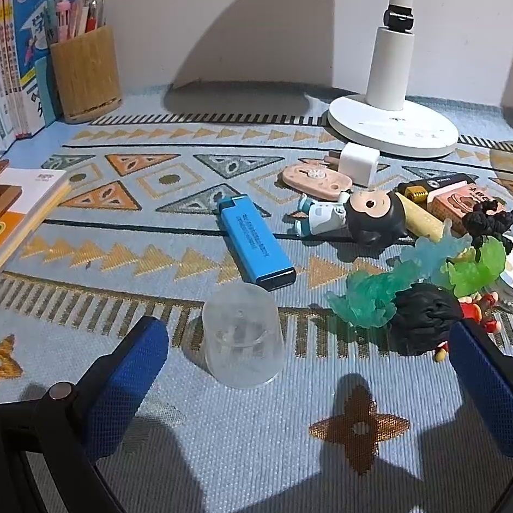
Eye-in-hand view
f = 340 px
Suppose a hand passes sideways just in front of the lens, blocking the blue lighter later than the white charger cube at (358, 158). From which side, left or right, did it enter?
Right

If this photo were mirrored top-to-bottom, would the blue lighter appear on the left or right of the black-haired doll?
Left

